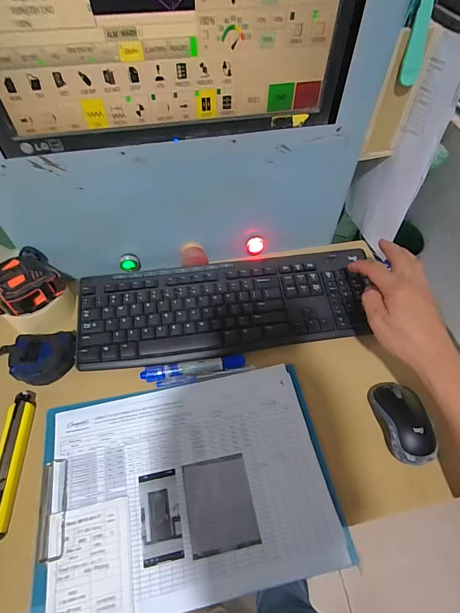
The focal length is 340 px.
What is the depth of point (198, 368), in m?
0.443
